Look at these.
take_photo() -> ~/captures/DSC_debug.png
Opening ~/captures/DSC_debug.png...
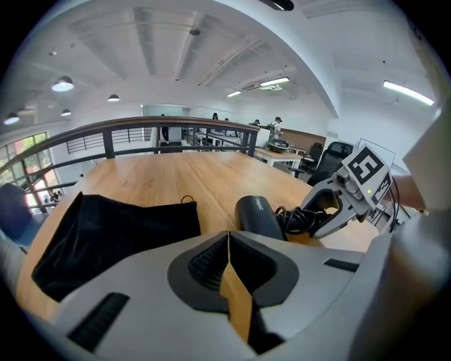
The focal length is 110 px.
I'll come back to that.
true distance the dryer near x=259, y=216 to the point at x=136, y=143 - 6.3 m
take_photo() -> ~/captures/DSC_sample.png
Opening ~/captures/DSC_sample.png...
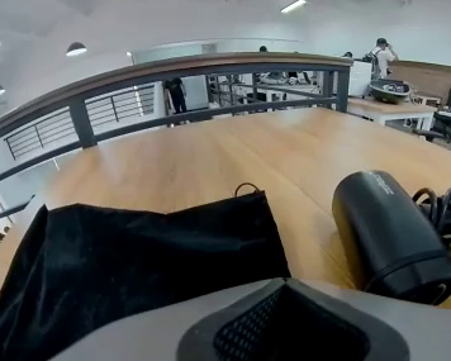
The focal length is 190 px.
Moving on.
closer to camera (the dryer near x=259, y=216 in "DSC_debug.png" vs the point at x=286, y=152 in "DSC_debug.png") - The dryer near x=259, y=216 in "DSC_debug.png"
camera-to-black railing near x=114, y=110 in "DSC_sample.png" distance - 5.3 m
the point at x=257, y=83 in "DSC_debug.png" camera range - 3.1 m
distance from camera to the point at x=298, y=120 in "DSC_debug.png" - 3.4 m
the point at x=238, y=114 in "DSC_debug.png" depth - 5.6 m
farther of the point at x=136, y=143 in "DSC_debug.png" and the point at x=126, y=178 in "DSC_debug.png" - The point at x=136, y=143 in "DSC_debug.png"
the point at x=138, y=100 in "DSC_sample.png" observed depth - 5.3 m
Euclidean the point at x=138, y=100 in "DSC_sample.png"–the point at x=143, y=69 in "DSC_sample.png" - 5.5 m
